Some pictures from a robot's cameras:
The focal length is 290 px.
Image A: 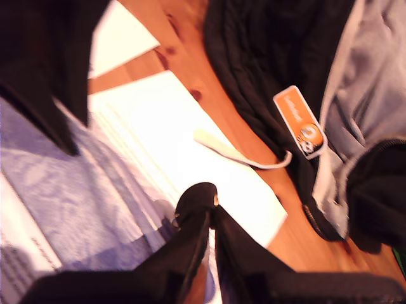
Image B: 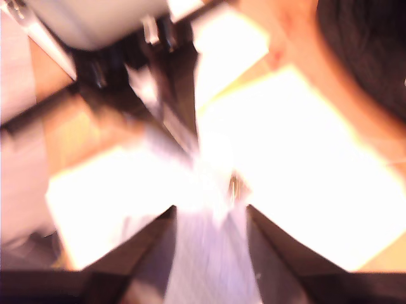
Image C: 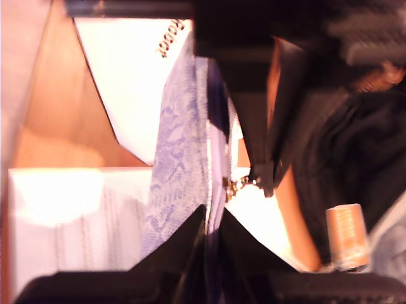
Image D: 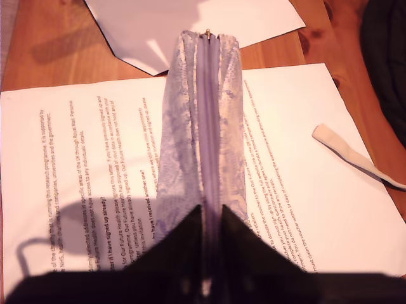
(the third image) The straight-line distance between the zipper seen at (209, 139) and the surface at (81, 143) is 18.8 centimeters.
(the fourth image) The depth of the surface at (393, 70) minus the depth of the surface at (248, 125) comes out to 5.2 centimeters.
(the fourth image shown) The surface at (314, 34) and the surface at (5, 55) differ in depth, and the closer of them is the surface at (5, 55).
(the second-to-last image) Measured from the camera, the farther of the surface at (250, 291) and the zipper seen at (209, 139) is the zipper seen at (209, 139).
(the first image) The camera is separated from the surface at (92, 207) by 21.6 centimeters.
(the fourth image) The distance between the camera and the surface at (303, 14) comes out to 33.7 centimeters.
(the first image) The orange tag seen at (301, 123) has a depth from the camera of 39.3 centimeters.
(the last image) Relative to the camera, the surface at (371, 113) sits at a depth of 29.7 centimeters.
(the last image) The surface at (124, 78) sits 24.8 centimeters from the camera.
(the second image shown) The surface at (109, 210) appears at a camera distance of 26.7 centimeters.
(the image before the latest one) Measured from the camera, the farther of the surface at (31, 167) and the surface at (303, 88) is the surface at (31, 167).
